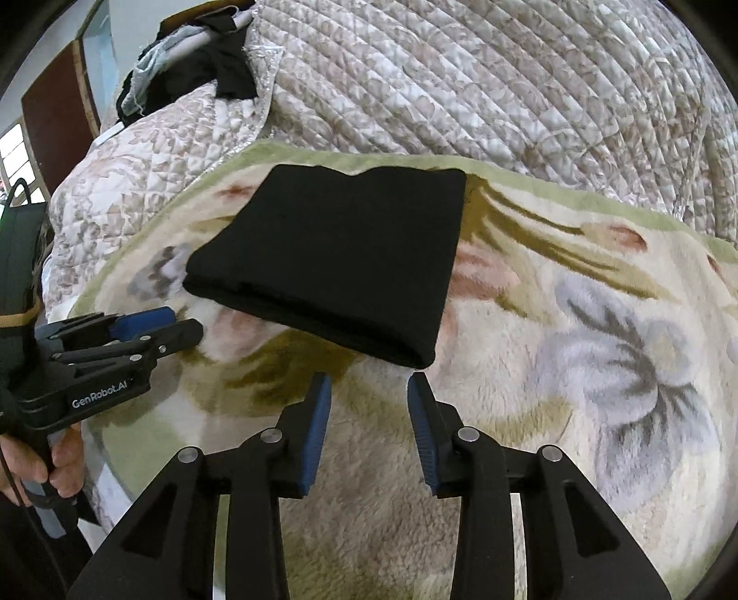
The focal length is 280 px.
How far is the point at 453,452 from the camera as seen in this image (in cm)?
7.2

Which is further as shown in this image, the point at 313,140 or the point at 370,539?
the point at 313,140

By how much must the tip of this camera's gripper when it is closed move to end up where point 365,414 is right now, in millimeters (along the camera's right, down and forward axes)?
(-2, 15, 3)

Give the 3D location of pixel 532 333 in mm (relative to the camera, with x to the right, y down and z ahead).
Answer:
(102, 15, 153)

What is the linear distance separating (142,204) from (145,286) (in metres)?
0.18

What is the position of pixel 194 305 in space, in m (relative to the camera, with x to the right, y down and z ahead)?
(-0.145, -0.004, 0.207)

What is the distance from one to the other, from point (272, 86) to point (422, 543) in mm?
620

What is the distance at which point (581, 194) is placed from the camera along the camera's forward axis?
10.94 inches

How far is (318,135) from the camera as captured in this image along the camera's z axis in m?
0.44

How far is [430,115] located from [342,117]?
5.75 inches

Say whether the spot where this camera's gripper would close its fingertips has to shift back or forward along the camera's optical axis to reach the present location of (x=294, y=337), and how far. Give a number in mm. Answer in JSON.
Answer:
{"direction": "forward", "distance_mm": 35}

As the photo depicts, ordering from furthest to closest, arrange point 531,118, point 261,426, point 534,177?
point 534,177
point 531,118
point 261,426

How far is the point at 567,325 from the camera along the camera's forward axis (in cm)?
15.1

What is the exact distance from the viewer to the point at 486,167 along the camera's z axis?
1.031 feet

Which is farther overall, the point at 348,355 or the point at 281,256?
the point at 281,256

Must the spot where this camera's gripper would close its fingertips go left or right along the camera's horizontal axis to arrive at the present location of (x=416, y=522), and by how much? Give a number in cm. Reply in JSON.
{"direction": "right", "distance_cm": 2.0}

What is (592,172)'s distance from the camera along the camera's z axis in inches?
11.20

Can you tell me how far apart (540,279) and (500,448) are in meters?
0.16

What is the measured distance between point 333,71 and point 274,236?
37.2 centimetres

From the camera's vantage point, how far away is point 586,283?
0.17 m

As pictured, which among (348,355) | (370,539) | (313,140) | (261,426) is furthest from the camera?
(313,140)

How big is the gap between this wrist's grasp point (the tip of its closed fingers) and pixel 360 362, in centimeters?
2.5

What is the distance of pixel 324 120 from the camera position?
1.354 ft

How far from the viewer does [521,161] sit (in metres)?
0.33

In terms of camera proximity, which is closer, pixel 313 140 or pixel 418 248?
pixel 418 248

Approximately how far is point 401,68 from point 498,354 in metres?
0.43

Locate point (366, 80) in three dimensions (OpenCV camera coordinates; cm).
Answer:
(-0.1, -36.6, 34.4)
